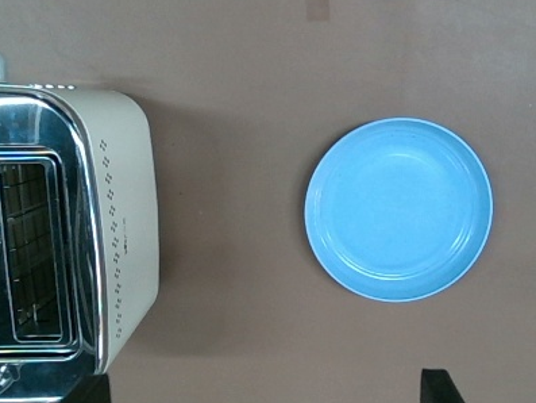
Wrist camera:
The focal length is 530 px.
<question>Is the plate @ <398, 206> less broad than 0.08 metres? Return a boolean.</question>
<answer>False</answer>
<question>In the picture, would the toaster be moved right or left to get to the plate @ <398, 206>?</question>
<answer>Right.</answer>
<question>If the robot picked up the toaster and carried it to the plate @ <398, 206>, would that object end up farther from the camera or closer to it than where it started?</question>
<answer>Farther.</answer>
